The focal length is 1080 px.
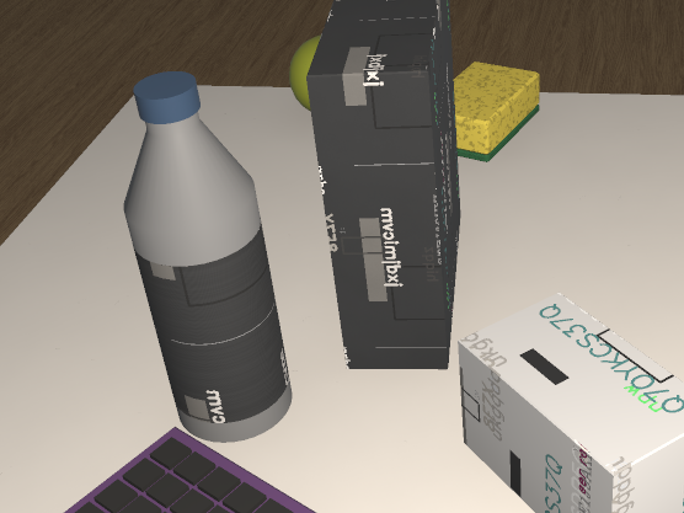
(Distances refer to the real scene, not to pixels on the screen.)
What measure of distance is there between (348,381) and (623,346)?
6.92 inches

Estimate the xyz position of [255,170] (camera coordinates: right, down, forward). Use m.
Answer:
(-0.068, -0.068, 0.853)

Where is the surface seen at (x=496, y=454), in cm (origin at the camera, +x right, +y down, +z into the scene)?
(7.9, 10.2, 55.2)

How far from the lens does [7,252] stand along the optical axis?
793mm

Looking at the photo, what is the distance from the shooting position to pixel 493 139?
821mm

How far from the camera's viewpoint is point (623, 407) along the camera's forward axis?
19.26 inches

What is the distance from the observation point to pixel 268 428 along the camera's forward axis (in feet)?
1.995

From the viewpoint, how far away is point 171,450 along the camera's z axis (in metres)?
0.579

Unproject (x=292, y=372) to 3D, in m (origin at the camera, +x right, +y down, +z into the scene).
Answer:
(-0.030, 0.069, 0.648)

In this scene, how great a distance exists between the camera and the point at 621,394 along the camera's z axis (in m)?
0.497

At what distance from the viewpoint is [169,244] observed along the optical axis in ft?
1.734

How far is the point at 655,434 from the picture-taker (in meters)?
0.473

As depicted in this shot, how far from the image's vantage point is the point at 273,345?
589 mm

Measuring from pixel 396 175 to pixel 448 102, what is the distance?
0.116 metres

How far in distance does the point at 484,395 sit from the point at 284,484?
11.9 centimetres
